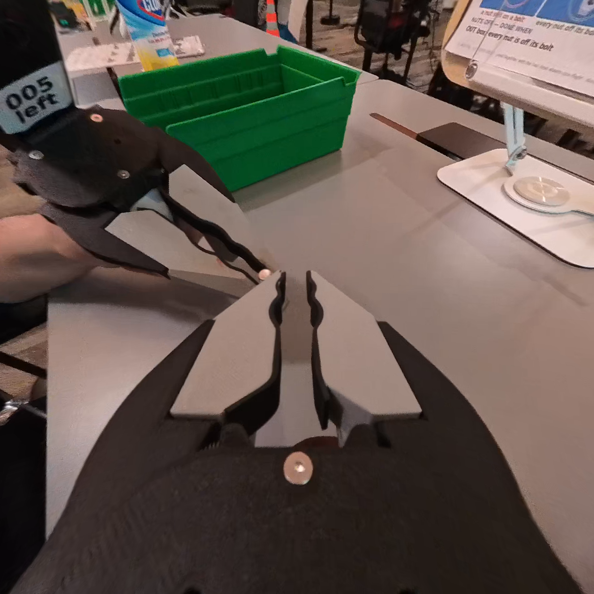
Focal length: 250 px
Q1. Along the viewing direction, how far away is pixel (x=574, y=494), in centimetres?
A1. 16.1 cm

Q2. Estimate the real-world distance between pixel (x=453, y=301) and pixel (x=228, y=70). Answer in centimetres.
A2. 50.5 cm

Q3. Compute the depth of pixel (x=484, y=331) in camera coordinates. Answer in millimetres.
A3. 229 mm

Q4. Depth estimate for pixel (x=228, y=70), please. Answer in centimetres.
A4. 42.3 cm

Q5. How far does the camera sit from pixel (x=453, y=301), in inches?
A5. 9.8 in

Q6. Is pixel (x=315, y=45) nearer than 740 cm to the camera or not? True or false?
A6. true

